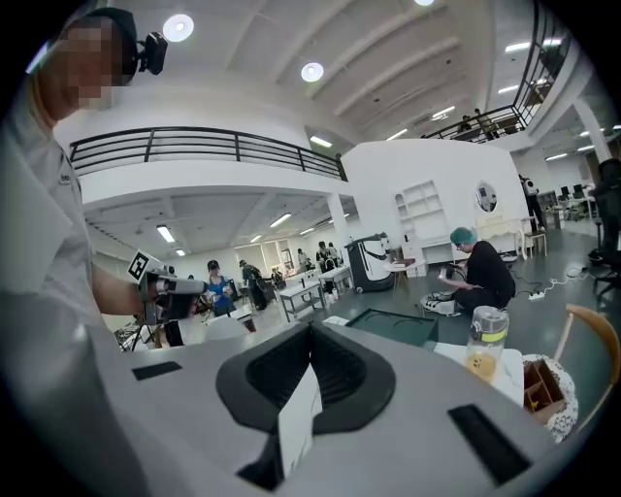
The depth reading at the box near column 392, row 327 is 1.2ft.
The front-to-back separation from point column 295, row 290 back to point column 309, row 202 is 5.9ft.
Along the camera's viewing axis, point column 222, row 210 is 10.0ft out.
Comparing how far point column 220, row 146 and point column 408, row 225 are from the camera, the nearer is point column 220, row 146.
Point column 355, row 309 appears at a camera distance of 7.2ft.
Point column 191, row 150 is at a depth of 5.8ft.
